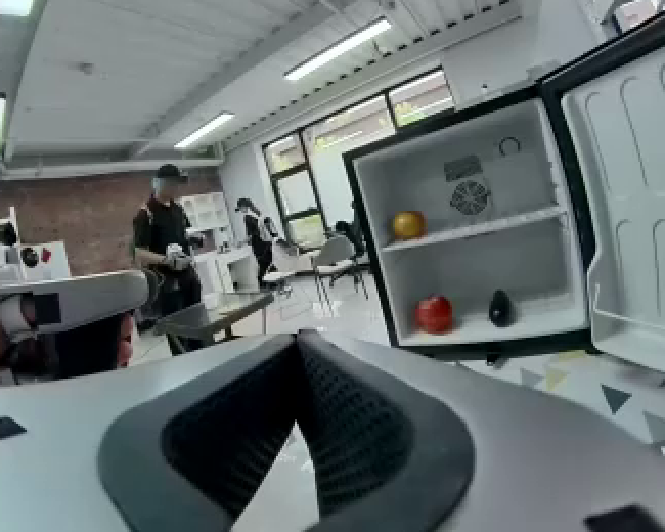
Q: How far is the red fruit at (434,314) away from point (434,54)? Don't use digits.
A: thirteen feet
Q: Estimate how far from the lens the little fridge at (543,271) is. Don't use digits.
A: two feet
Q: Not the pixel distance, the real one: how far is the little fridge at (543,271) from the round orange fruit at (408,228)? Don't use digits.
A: one foot
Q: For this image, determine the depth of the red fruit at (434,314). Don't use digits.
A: two feet
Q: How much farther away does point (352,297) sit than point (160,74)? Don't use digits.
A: four feet
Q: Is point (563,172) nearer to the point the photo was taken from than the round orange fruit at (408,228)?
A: yes
